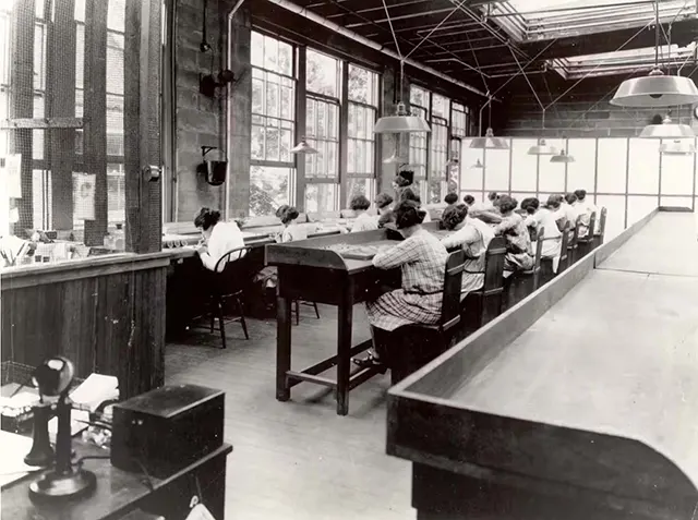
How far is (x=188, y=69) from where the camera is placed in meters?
6.33

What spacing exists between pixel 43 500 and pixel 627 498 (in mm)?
1036

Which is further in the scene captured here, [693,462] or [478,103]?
[478,103]

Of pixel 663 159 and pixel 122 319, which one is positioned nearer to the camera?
pixel 122 319

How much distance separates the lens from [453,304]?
3.71 metres

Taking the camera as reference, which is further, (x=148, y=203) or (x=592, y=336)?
(x=148, y=203)

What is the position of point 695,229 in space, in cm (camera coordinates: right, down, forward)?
(360, -32, 695)

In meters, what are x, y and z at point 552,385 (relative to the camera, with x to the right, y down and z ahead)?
(0.49, 0.30, 1.60)

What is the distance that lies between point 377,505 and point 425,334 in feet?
4.18

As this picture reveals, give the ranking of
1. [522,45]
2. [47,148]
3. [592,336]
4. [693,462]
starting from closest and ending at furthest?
[693,462] → [592,336] → [47,148] → [522,45]

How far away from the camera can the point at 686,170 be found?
12062mm

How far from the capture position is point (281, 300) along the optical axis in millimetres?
3746

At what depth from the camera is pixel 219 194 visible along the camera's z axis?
22.4ft

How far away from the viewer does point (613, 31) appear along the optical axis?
9164mm

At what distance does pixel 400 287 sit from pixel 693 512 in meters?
3.00

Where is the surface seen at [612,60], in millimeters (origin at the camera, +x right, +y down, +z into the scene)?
(4765, -3611, 12086)

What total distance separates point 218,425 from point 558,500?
32.0 inches

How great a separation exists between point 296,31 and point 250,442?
6.00 m

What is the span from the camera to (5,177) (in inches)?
126

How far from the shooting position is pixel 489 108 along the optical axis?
1425cm

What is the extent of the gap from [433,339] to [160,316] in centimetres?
146

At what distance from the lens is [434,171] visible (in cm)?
1243

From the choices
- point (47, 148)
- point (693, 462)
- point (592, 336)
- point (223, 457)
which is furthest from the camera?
point (47, 148)
